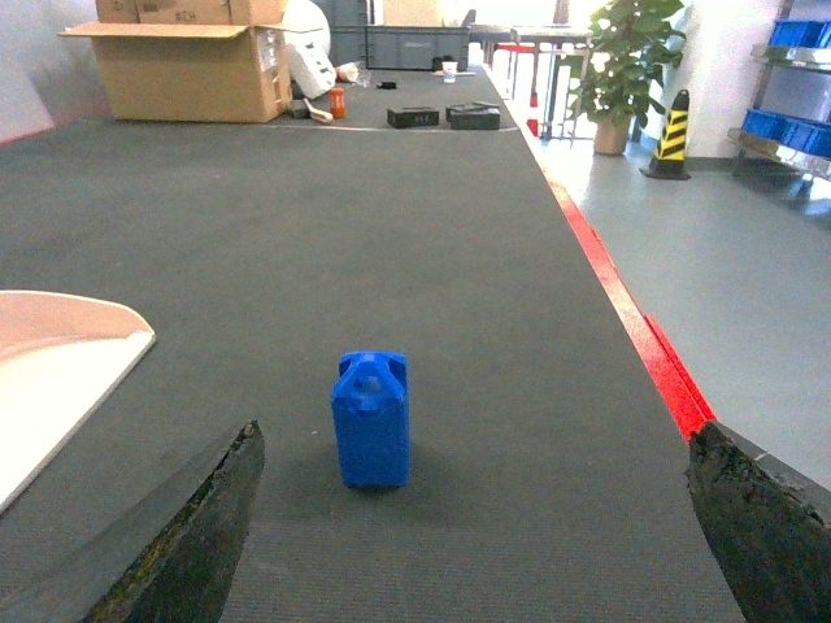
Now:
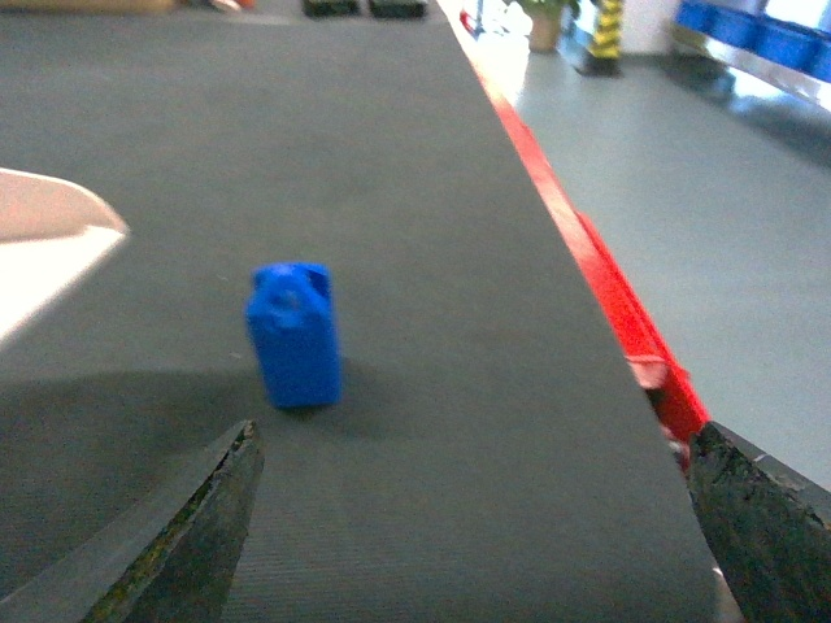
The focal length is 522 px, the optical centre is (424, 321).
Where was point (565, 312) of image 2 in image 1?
[631, 412]
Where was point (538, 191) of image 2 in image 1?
[605, 291]
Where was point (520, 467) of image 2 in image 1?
[583, 568]
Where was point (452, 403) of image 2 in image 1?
[516, 495]
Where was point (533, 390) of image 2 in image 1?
[597, 488]
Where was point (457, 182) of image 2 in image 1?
[526, 280]
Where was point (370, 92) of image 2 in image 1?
[446, 194]
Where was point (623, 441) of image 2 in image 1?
[693, 551]
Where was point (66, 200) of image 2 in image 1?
moved
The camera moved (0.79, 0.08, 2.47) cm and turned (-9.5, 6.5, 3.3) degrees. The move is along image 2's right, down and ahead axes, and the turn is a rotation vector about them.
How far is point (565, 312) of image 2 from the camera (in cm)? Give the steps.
Match in image 1: (631, 412)
Lens distortion: small
Without the rotation = (631, 412) rotated by (9.5, -6.5, -3.3) degrees = (565, 313)
Parallax in y = 313 − 312 = 1 px, too small to triangulate
Depth by eye ≈ 42.5 cm
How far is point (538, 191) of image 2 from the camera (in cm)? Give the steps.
Match in image 1: (605, 291)
Lens distortion: small
Without the rotation = (605, 291) rotated by (9.5, -6.5, -3.3) degrees = (540, 196)
Parallax in y = 196 − 191 = 5 px, too small to triangulate
Depth by eye ≈ 60.2 cm
